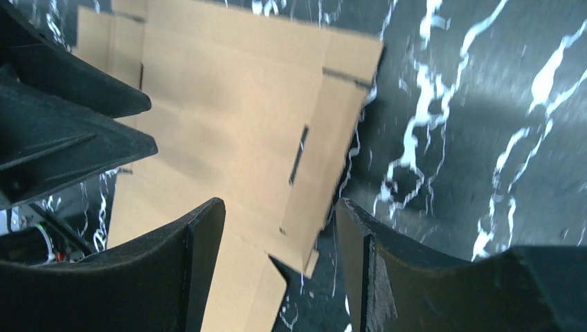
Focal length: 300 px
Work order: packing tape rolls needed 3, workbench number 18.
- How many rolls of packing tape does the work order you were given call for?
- 3 rolls
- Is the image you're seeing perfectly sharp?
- No, it looks somewhat soft and grainy.
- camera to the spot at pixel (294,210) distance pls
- 0.246 m
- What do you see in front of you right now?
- I see a piece of tan cardboard with slots and folds lying on a dark, white-veined surface, with black gripper parts in view.
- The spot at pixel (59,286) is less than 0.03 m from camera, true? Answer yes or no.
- no
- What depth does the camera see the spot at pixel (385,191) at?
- 0.209 m
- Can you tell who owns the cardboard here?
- No, I can't tell that.
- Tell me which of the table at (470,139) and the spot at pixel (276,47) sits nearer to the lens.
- the table at (470,139)
